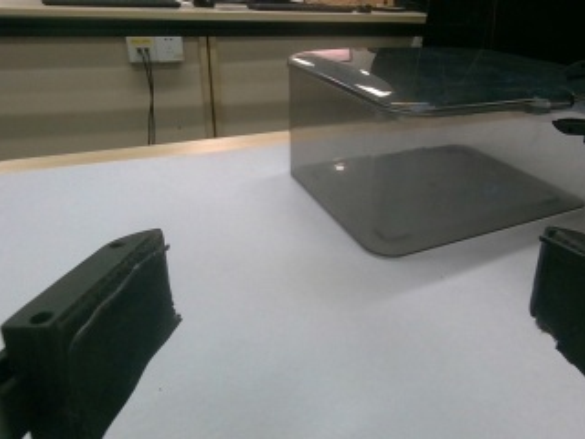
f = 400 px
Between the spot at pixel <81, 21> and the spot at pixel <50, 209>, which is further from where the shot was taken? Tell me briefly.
The spot at pixel <81, 21>, it's more distant.
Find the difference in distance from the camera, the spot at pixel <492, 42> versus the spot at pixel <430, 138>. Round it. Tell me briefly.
Depth difference is 1.11 m.
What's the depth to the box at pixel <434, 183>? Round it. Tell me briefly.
The box at pixel <434, 183> sits about 0.24 m away.
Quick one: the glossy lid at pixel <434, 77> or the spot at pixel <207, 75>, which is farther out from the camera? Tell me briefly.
The spot at pixel <207, 75> is more distant.
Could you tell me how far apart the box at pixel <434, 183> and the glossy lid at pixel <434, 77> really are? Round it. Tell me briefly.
It's about 0.08 m.
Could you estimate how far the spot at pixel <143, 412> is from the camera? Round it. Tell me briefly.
Approximately 0.17 m.
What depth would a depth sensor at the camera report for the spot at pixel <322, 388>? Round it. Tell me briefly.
I'd estimate 0.18 m.
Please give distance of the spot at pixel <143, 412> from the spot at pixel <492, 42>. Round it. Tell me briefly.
Roughly 1.55 m.
